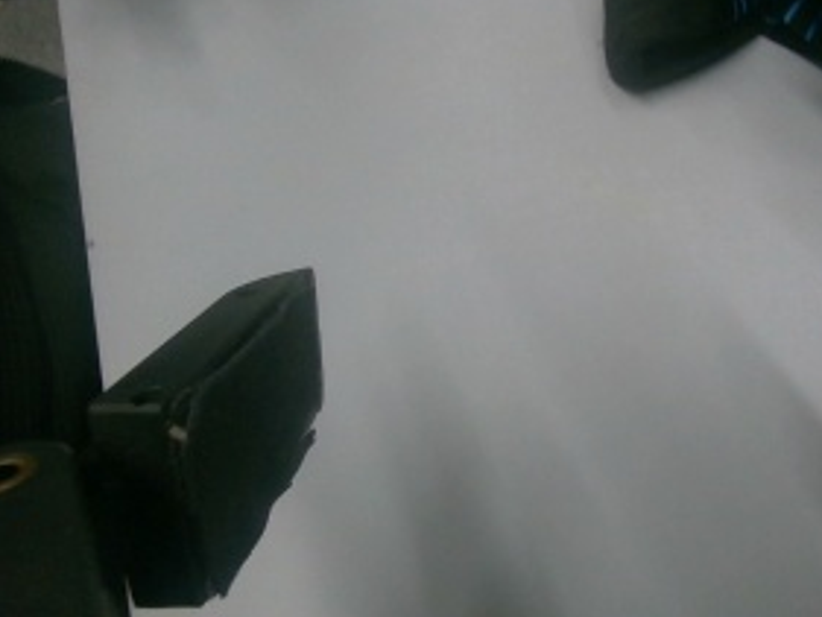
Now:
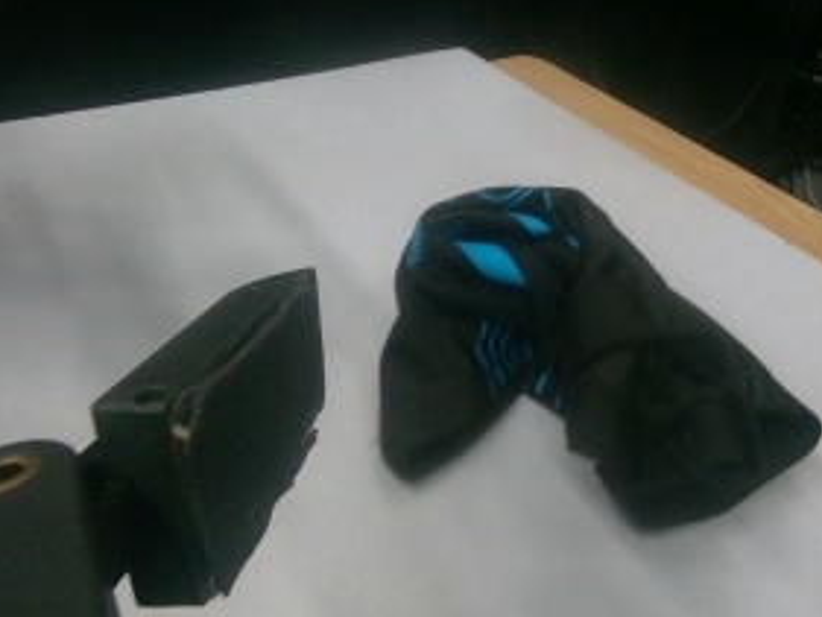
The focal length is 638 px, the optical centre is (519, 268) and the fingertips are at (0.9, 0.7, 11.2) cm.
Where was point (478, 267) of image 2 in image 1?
out of view
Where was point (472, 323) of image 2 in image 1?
out of view
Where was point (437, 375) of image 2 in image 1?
out of view
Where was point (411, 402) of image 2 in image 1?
[639, 9]
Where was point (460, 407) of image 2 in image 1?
[701, 13]
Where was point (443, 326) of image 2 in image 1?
out of view
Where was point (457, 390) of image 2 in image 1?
out of view
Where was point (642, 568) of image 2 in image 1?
out of view
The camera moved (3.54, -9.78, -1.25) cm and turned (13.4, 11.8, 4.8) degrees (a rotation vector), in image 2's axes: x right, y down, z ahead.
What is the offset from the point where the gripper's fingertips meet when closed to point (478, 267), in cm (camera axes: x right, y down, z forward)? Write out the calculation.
Match in image 1: out of view, so can't triangulate
Depth ~ 26.4 cm
Right of the camera = (x - centre x) * depth / focal length = (478 - 519) * 26.4 / 638 = -1.7 cm
Down from the camera = (y - centre y) * depth / focal length = (267 - 268) * 26.4 / 638 = 0.0 cm
Offset = (right, down, depth) - fingertips = (-1.7, 0.0, 26.4) - (0.9, 0.7, 11.2) = (-2.6, -0.7, 15.2) cm
Is that point where the fingertips would close? no
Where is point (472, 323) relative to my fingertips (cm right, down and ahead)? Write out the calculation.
Match in image 1: out of view, so can't triangulate
Depth ~ 28.3 cm
Right of the camera = (x - centre x) * depth / focal length = (472 - 519) * 28.3 / 638 = -2.1 cm
Down from the camera = (y - centre y) * depth / focal length = (323 - 268) * 28.3 / 638 = 2.4 cm
Offset = (right, down, depth) - fingertips = (-2.1, 2.4, 28.3) - (0.9, 0.7, 11.2) = (-3.0, 1.7, 17.1) cm
Is that point where the fingertips would close? no
